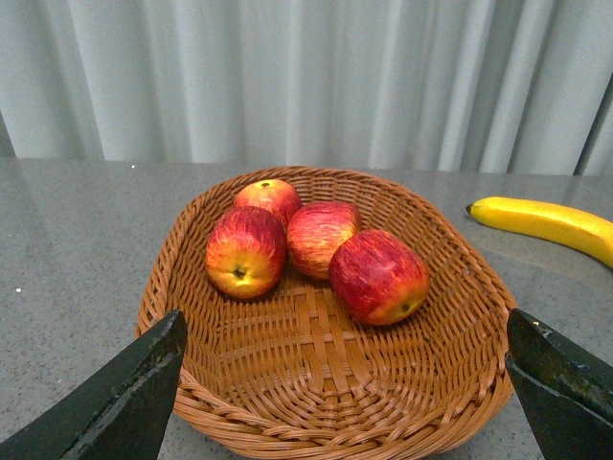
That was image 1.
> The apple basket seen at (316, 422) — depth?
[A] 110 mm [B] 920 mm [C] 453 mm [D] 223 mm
D
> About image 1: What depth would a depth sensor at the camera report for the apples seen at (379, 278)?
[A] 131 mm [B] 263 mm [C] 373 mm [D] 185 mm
B
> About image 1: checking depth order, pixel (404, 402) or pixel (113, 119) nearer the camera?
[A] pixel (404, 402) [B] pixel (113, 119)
A
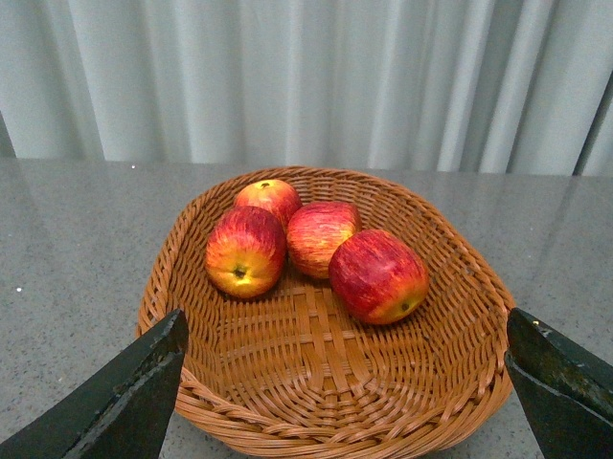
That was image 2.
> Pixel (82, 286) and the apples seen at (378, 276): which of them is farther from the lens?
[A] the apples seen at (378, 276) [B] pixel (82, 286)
B
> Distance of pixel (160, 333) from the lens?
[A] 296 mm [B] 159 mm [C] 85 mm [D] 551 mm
C
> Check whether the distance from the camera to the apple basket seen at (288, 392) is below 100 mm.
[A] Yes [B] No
B
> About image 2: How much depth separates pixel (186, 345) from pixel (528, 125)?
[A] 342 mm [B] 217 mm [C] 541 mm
C
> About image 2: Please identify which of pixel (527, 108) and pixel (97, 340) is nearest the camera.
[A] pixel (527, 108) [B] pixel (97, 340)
B
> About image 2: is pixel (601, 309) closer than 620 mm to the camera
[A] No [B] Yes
B
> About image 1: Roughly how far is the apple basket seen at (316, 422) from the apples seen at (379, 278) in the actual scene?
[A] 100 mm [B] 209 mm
A
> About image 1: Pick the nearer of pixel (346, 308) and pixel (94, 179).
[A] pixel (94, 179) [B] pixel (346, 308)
B
